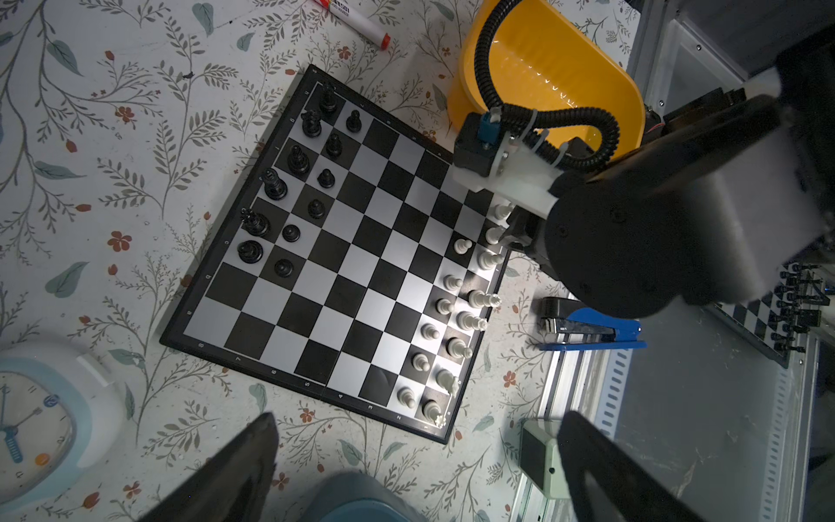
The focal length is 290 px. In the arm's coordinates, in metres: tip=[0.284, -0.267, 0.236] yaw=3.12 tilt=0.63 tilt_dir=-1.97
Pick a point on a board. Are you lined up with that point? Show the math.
Board: at (320, 330)
Spot straight below the gripper: (359, 341)
Error right in the image ~ -0.038 m
Error up in the image ~ 0.011 m
Image right, in the arm's axes = (cos(yaw), sin(yaw)) = (cos(3.12), sin(3.12)) = (-1.000, 0.022)
Image up, in the arm's axes = (-sin(yaw), cos(yaw)) = (-0.022, -1.000)
Move = error right * image right + error up * image up = -0.038 * (-1.000, 0.022) + 0.011 * (-0.022, -1.000) = (0.038, -0.012) m
Goal = tip + move = (0.284, -0.267) + (0.038, -0.012) = (0.322, -0.279) m
Length of the move = sqrt(0.038**2 + (-0.012)**2) = 0.040 m
Lined up (within 0.02 m)? 0.040 >= 0.02, so no
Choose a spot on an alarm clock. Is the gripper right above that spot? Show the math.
Alarm clock: at (79, 396)
Spot straight below the gripper: (359, 341)
Error right in the image ~ -0.203 m
Error up in the image ~ -0.025 m
Image right, in the arm's axes = (cos(yaw), sin(yaw)) = (cos(3.12), sin(3.12)) = (-1.000, 0.022)
Image up, in the arm's axes = (-sin(yaw), cos(yaw)) = (-0.022, -1.000)
Move = error right * image right + error up * image up = -0.203 * (-1.000, 0.022) + (-0.025) * (-0.022, -1.000) = (0.204, 0.021) m
Goal = tip + move = (0.284, -0.267) + (0.204, 0.021) = (0.488, -0.246) m
Length of the move = sqrt(0.204**2 + 0.021**2) = 0.205 m
Lined up (within 0.02 m)? 0.205 >= 0.02, so no
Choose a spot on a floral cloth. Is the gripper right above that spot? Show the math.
Floral cloth: at (143, 89)
Spot straight below the gripper: (359, 341)
Error right in the image ~ -0.200 m
Error up in the image ~ 0.220 m
Image right, in the arm's axes = (cos(yaw), sin(yaw)) = (cos(3.12), sin(3.12)) = (-1.000, 0.022)
Image up, in the arm's axes = (-sin(yaw), cos(yaw)) = (-0.022, -1.000)
Move = error right * image right + error up * image up = -0.200 * (-1.000, 0.022) + 0.220 * (-0.022, -1.000) = (0.195, -0.224) m
Goal = tip + move = (0.284, -0.267) + (0.195, -0.224) = (0.479, -0.491) m
Length of the move = sqrt(0.195**2 + (-0.224)**2) = 0.297 m
Lined up (within 0.02 m)? 0.297 >= 0.02, so no
